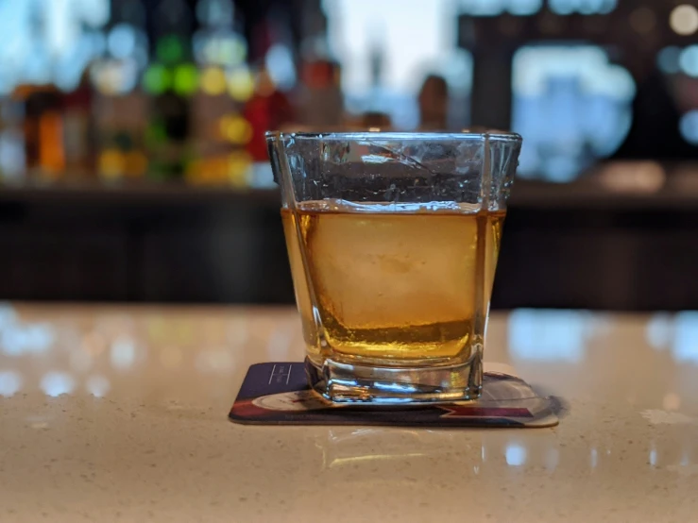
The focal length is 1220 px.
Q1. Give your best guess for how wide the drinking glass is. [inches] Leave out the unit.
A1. 3.6

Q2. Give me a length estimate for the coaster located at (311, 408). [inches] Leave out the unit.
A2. 4.2

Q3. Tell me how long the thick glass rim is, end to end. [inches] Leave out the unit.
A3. 3.3

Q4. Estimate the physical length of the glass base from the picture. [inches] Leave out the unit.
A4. 2.3

